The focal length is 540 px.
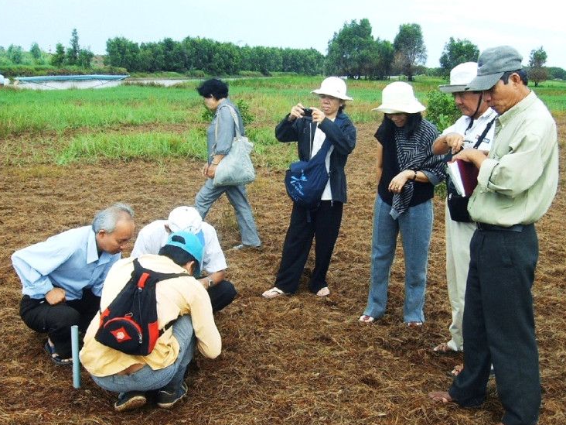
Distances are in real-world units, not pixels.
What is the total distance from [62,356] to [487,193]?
2506 millimetres

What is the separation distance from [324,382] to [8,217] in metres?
4.64

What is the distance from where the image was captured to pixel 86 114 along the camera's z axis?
1384cm

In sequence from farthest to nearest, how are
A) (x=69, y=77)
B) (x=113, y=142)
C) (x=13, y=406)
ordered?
(x=69, y=77)
(x=113, y=142)
(x=13, y=406)

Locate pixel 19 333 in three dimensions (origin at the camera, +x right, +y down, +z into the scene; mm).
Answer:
(-1715, 786, 3533)

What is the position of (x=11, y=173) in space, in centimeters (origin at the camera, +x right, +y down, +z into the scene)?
(-411, -59, 821)

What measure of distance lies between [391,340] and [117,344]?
6.06 feet

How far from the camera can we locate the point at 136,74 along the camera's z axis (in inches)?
2279

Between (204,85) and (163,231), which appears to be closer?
(163,231)

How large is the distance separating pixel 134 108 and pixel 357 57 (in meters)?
44.6

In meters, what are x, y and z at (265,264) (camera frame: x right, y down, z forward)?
(-0.16, 0.47, 4.89)

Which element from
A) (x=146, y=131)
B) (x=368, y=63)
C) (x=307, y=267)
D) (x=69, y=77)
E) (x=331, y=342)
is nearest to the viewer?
(x=331, y=342)

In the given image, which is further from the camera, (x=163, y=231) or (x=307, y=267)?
(x=307, y=267)

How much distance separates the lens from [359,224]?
6.21 metres

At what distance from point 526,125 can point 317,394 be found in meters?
1.72

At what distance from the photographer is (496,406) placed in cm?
280

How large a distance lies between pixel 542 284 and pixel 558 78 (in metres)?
71.1

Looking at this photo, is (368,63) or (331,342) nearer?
(331,342)

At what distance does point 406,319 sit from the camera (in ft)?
12.3

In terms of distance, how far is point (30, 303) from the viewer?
3.13 meters

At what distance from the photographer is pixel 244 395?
9.50 ft

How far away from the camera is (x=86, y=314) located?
3.40 meters

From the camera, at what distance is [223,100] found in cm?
491
